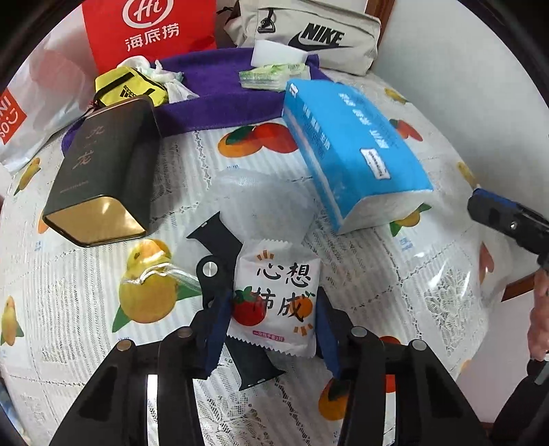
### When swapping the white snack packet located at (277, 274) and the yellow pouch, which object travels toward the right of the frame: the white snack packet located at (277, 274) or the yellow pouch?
The yellow pouch.

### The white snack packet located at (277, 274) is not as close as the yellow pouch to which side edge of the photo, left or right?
Left.

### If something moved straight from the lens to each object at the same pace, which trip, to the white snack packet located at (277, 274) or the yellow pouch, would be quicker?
The white snack packet.

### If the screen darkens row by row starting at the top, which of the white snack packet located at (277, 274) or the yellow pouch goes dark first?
The yellow pouch.

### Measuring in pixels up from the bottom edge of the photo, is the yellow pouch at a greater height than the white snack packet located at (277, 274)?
Yes.

